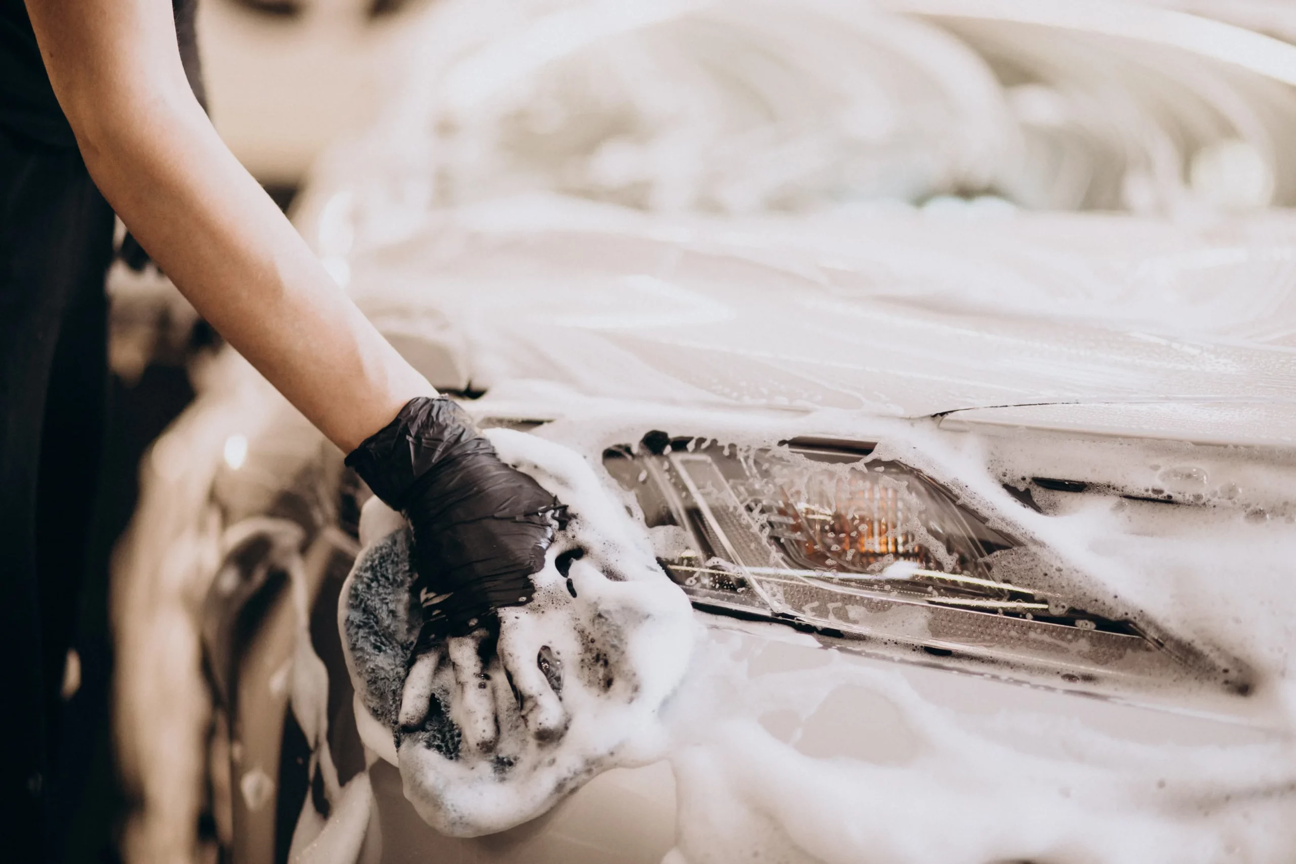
> Tell me how far it is between the microfiber sponge at [549, 648] and the headlight lens at [874, 557].
A: 14 inches
B: 22 inches
C: 33 inches
D: 9 inches
D
> What distance separates the spot at [517, 601] from the black latex glove at [457, 514]? Answer in inches.
3 inches
> Need the farther of the headlight lens and the black latex glove from the camera.
A: the black latex glove
B: the headlight lens
A
> Quick one: depth of the microfiber sponge?
A: 51 inches
B: 24 inches
B
